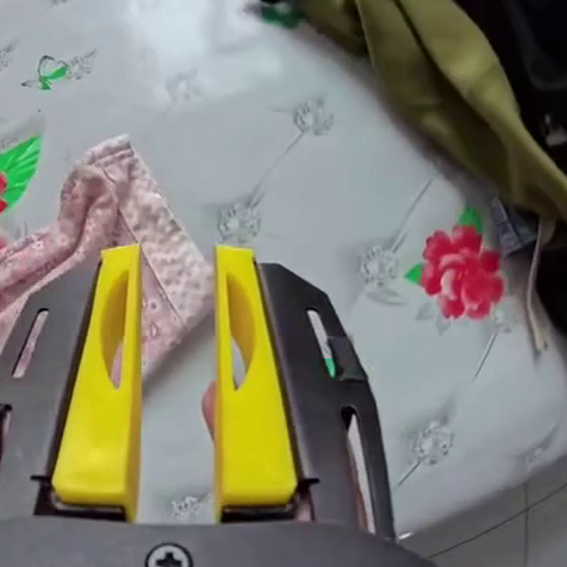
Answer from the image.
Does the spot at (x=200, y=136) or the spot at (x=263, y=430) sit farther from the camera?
spot at (x=200, y=136)
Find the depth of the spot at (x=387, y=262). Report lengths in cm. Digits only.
30.8
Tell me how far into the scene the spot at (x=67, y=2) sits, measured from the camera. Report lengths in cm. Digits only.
32.3
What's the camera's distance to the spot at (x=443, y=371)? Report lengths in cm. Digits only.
29.8
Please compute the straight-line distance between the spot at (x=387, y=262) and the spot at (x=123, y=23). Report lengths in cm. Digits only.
33.7
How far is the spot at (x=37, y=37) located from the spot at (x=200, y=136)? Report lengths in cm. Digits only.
23.6
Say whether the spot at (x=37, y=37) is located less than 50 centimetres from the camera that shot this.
yes
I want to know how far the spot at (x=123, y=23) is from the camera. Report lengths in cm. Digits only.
32.2
